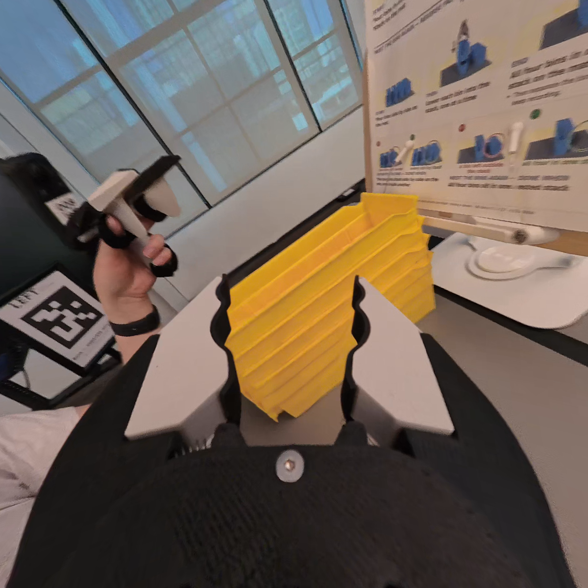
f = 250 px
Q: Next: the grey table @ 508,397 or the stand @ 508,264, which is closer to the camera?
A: the grey table
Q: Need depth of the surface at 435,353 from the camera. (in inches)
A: 3.2in
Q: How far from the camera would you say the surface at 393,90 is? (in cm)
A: 31.0cm
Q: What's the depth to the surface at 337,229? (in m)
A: 0.404m
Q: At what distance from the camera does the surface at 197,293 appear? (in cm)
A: 300.4cm
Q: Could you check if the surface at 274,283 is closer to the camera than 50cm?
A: yes
